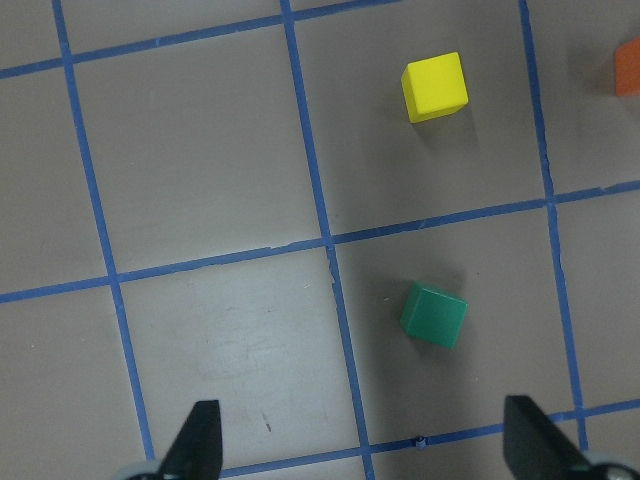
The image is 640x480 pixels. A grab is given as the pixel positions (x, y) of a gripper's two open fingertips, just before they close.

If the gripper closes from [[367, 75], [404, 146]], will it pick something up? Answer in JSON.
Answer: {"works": false, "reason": "misses"}

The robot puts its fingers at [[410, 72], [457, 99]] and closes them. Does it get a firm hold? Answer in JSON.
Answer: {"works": false, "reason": "too_narrow"}

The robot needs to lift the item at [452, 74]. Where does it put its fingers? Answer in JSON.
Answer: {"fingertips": [[417, 54], [446, 129]]}

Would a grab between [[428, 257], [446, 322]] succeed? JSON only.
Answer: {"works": false, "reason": "finger_hits_object"}

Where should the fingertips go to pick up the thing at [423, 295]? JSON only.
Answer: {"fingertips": [[416, 344], [441, 277]]}

